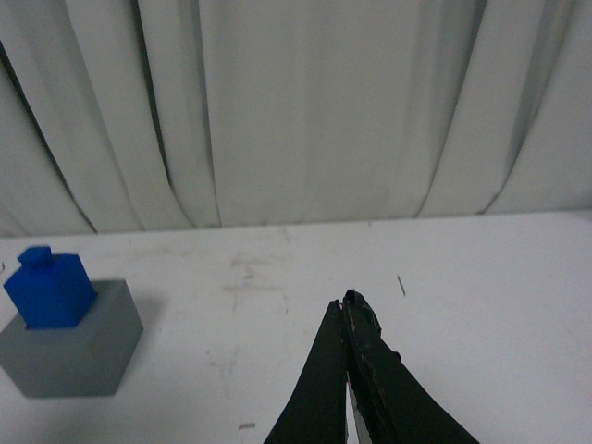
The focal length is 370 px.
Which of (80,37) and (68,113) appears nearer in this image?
(80,37)

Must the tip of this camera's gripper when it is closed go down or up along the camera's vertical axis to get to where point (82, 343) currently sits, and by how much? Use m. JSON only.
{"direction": "down", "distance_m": 0.083}

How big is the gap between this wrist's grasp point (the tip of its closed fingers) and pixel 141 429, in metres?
0.330

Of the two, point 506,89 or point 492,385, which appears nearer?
point 492,385

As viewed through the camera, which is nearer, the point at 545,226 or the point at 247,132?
the point at 247,132

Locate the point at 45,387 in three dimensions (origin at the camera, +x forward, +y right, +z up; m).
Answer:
(0.363, -0.250, -0.160)

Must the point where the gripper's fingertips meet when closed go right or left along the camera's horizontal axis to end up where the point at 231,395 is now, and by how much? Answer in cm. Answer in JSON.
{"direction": "left", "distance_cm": 7.3}

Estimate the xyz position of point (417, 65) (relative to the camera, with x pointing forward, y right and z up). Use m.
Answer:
(0.466, 0.154, 0.205)

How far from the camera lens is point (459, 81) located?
0.486 metres

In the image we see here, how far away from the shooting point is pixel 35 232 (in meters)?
0.623

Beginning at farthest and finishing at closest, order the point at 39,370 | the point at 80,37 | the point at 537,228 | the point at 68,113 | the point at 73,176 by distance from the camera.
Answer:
the point at 537,228 → the point at 73,176 → the point at 68,113 → the point at 80,37 → the point at 39,370

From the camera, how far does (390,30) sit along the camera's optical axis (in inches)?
17.17

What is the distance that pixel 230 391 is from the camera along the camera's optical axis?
14.63 inches

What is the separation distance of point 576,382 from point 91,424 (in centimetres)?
48.0

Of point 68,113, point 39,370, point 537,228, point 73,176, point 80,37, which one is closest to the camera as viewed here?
point 39,370

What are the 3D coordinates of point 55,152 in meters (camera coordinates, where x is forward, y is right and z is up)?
(0.506, -0.334, 0.103)

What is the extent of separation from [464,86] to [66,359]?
0.545 meters

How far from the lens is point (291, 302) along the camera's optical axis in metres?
0.479

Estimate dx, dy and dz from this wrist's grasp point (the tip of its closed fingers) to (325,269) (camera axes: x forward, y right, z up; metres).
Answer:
(0.433, 0.034, -0.040)

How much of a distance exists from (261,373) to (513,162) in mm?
484

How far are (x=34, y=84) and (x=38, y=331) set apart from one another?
0.980 ft

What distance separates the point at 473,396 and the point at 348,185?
33.0 cm

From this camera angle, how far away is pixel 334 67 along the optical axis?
0.458 metres

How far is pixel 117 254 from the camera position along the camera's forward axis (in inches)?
22.69

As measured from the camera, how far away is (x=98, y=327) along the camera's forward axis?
0.347 metres

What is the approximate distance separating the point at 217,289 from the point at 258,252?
9.4cm

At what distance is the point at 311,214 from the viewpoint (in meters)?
0.615
